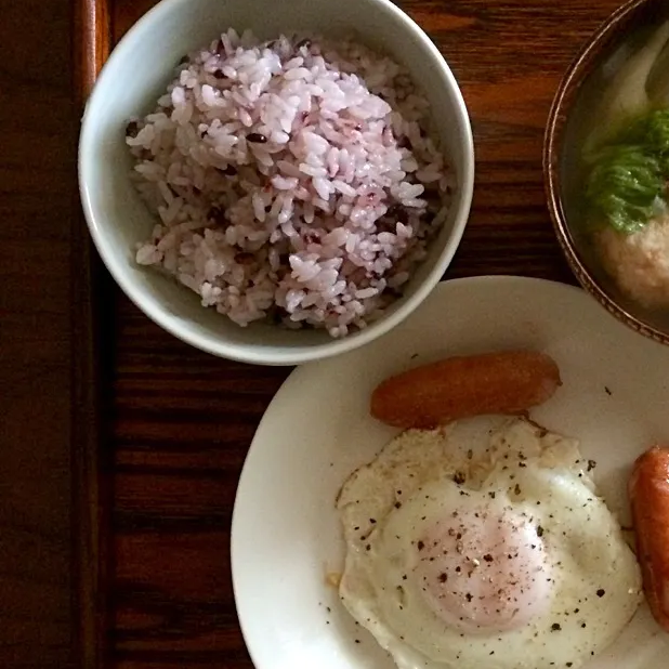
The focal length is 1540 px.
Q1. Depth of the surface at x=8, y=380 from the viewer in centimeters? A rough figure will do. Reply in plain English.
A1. 52cm from the camera.

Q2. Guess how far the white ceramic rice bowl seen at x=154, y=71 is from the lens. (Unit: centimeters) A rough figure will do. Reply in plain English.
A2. That's 48cm.

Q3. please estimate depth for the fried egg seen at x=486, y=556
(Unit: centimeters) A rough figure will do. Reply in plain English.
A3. I'd say 51cm.

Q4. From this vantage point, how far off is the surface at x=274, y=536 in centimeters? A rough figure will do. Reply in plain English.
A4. 51cm.

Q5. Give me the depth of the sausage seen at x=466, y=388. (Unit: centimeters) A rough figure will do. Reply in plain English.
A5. 51cm, roughly.

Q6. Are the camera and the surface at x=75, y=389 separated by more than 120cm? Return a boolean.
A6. False

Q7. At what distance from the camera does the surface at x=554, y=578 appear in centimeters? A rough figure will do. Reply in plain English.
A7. Depth: 52cm.

